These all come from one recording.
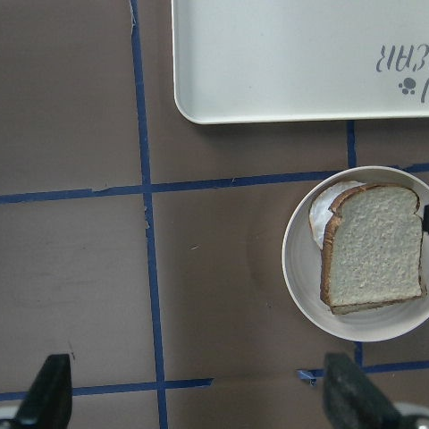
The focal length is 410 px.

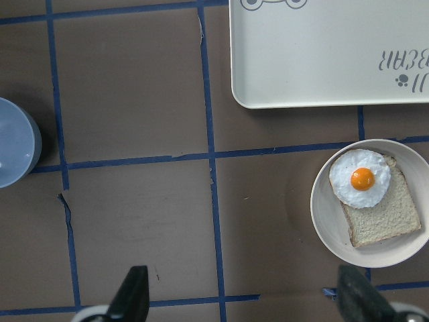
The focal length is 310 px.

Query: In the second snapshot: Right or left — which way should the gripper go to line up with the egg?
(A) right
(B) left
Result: (A) right
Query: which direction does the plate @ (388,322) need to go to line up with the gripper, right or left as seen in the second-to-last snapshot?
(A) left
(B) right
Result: (A) left
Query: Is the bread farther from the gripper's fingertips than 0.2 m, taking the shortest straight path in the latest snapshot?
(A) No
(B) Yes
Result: (B) Yes
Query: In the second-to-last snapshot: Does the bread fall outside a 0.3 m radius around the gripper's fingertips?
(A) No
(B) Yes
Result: (B) Yes
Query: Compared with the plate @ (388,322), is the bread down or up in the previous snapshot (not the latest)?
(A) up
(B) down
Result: (A) up
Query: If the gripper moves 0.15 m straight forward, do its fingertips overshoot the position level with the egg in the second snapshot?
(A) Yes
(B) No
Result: (B) No
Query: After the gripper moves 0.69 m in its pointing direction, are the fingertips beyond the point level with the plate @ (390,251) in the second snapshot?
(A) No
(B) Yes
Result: (B) Yes
